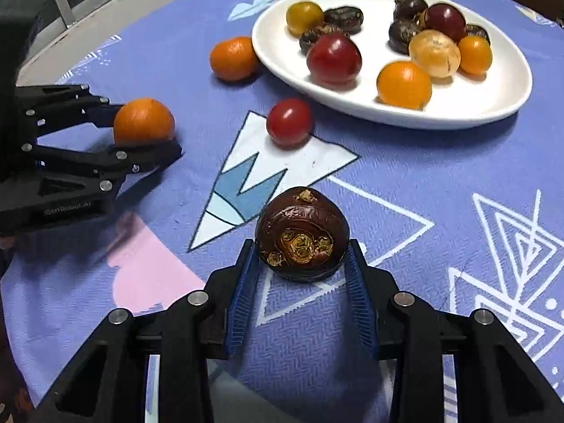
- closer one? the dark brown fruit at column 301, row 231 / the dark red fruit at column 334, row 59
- The dark brown fruit.
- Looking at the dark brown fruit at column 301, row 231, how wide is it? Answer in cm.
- 4.2 centimeters.
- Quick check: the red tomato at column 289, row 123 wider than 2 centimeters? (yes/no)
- Yes.
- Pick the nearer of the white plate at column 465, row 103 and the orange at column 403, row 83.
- The orange.
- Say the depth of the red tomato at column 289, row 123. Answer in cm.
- 16.1 centimeters.
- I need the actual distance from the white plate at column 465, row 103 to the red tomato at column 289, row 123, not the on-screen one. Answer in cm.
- 13.6 centimeters.
